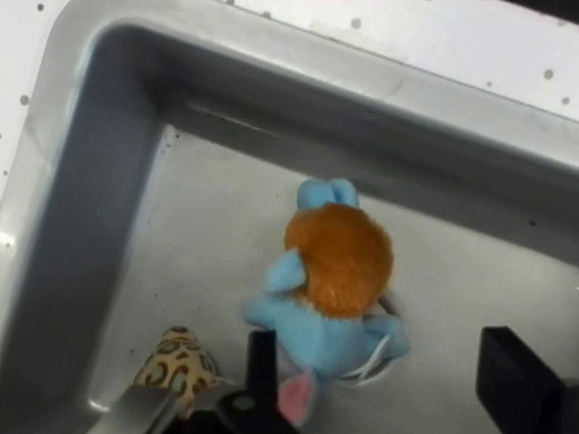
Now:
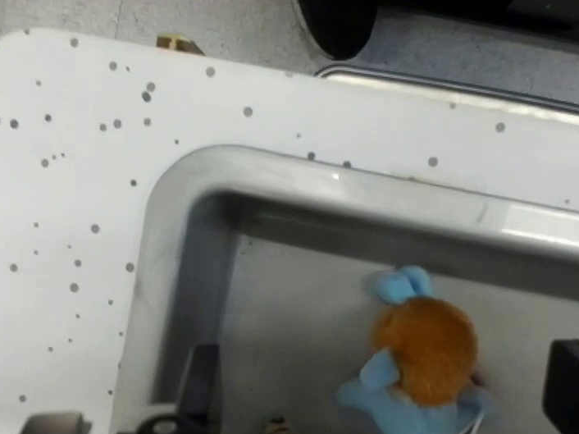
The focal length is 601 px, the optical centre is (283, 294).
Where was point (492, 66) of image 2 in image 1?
hidden
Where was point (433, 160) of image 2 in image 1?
[356, 21]
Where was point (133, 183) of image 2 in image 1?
[39, 7]
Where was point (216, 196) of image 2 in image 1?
[128, 37]
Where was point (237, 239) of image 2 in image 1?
[163, 128]
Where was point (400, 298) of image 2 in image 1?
[319, 203]
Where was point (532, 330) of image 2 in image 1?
[456, 266]
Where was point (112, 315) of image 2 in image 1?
out of view
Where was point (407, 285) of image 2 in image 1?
[329, 193]
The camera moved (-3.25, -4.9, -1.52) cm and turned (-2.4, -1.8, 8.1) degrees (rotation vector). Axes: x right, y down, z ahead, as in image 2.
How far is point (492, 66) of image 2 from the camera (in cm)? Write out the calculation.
Same point in image 1: hidden, so can't triangulate
Estimated depth ≈ 71.6 cm
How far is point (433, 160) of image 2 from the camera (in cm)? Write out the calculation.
Same point in image 1: (356, 21)
Lens distortion: small
Corrected for the turn = (356, 21) rotated by (2.4, 1.8, -8.1) degrees = (335, -20)
Disparity in y = -20 − 160 = -180 px
Pixels from centre = -20 − 294 = -314 px
Depth = (focal length × move down − pixels from centre × move ahead) / disparity = (601 × (-4.9) − (-314) × (-1.52)) / (-180) = (-2944.9 − 477.28) / (-180) = -3422.18 / (-180) = 19.0 cm
